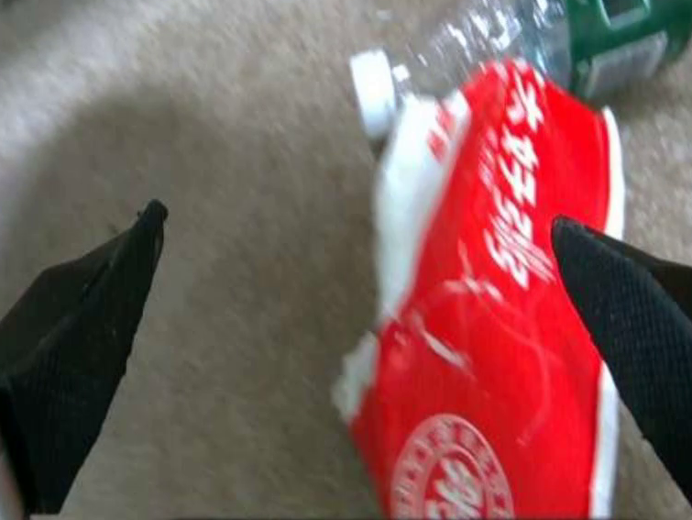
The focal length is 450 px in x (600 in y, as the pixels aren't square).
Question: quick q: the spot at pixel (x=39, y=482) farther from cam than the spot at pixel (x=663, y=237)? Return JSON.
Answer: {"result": false}

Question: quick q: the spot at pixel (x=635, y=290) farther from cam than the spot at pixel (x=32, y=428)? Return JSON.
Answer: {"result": true}

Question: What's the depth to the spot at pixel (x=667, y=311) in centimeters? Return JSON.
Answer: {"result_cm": 8.4}

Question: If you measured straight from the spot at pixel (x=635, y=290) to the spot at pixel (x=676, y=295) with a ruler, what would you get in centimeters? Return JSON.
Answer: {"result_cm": 0.7}

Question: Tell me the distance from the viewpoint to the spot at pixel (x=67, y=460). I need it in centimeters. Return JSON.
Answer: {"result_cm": 7.8}

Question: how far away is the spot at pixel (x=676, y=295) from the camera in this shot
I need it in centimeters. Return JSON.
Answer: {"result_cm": 8.5}

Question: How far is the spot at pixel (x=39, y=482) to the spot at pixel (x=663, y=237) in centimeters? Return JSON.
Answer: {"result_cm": 23.5}

